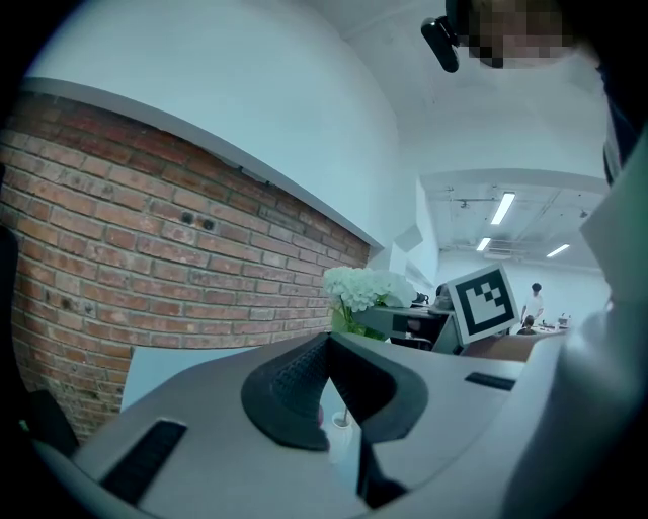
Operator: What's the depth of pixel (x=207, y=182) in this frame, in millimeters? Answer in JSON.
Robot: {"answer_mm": 408}
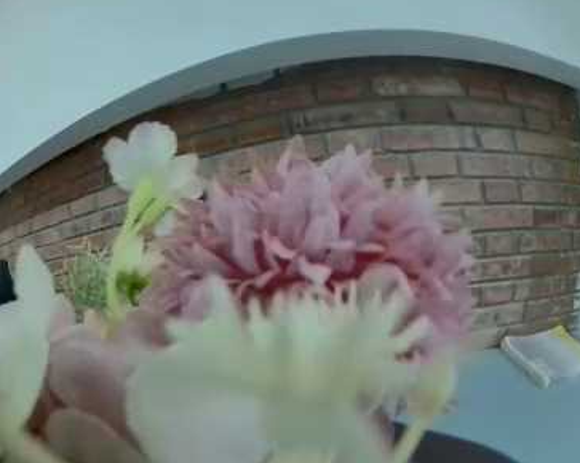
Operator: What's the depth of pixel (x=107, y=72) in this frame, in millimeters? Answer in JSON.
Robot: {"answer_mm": 381}
